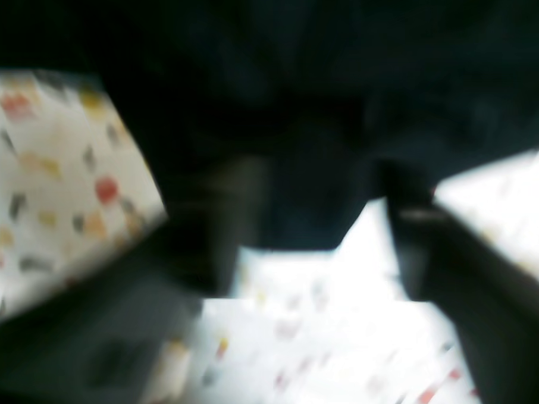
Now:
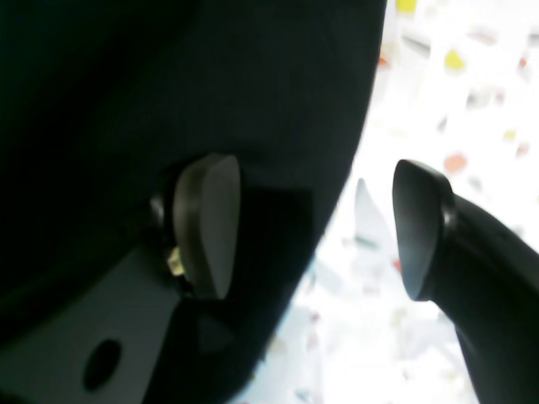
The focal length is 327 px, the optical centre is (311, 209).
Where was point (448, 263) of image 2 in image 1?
on the gripper
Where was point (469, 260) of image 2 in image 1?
on the gripper
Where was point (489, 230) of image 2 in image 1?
on the gripper
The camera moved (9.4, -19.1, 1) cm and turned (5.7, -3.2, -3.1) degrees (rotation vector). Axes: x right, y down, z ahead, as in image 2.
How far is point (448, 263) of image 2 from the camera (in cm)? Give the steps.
In image 1: it moves with the camera, so can't triangulate
Depth ≈ 8.2 cm
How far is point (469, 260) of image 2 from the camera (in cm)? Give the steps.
In image 1: it moves with the camera, so can't triangulate
Depth ≈ 7.5 cm
